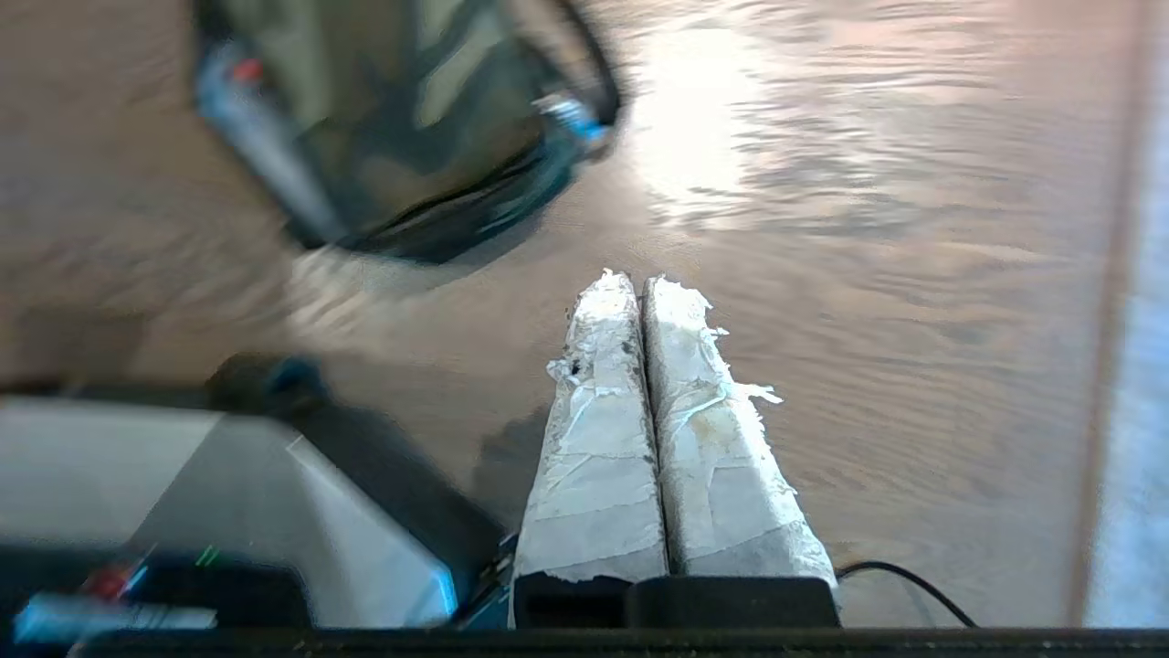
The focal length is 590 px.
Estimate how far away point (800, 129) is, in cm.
57.3
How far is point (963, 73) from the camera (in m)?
0.56
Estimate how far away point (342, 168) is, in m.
0.45
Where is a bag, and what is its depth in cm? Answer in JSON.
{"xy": [401, 118], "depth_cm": 43.0}
